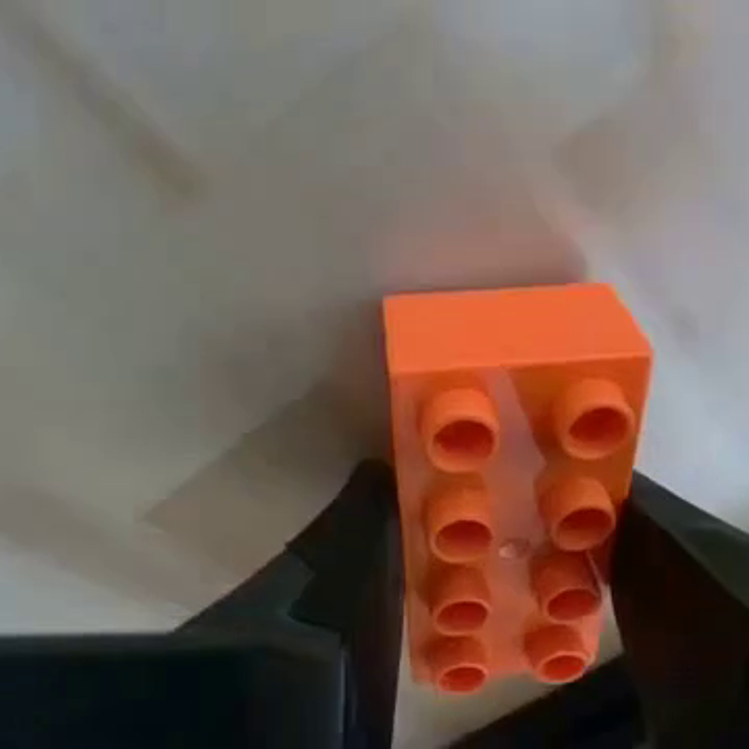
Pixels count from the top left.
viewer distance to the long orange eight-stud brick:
3.5 inches
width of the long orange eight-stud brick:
1.2 inches
